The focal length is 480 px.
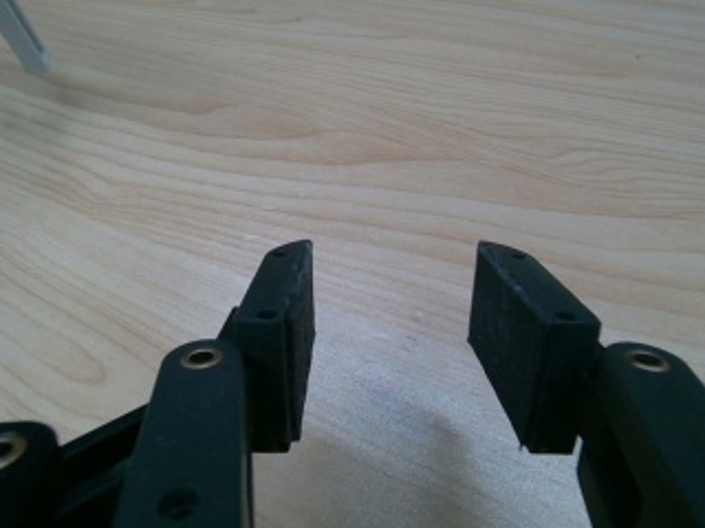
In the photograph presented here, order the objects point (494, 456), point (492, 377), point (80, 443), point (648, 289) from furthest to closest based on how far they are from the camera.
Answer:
point (648, 289), point (494, 456), point (492, 377), point (80, 443)

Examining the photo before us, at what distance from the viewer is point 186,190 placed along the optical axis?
19.1cm

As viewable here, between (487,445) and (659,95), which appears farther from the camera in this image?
(659,95)

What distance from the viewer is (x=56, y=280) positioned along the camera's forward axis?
0.163m

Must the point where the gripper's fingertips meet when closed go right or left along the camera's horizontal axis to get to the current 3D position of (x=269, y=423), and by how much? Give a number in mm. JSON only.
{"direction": "left", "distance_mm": 23}

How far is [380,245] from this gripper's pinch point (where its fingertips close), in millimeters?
60

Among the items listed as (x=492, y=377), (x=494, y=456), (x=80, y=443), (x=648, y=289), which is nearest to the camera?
(x=80, y=443)

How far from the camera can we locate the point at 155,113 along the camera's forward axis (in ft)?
0.748

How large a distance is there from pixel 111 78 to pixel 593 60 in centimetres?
25.5

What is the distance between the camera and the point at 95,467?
0.207 feet

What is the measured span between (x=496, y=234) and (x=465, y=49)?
5.47 inches

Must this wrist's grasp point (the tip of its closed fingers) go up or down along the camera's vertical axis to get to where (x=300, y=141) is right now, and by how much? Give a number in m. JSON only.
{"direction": "up", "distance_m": 0.060}

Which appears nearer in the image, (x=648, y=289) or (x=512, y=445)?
(x=512, y=445)

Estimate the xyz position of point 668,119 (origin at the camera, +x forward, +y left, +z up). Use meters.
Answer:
(0.216, -0.144, 0.066)

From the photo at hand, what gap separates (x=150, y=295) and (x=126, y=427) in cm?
9.9

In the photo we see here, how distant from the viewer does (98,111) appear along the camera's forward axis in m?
0.230

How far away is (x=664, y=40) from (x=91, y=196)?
30.3cm

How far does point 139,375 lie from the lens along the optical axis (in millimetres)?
140

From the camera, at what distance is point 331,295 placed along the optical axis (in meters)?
0.157

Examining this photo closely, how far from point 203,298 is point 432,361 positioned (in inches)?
3.00

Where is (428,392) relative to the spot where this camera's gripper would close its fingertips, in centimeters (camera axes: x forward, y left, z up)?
(2.3, -1.2, -3.0)

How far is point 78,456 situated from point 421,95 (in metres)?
0.212

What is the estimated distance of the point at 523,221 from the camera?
177mm

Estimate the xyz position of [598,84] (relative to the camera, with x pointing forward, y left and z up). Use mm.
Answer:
(235, -122, 89)

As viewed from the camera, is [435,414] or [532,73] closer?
[435,414]

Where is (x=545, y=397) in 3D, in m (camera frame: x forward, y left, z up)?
(0.075, -0.030, -0.021)

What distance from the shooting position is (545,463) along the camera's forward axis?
0.123m
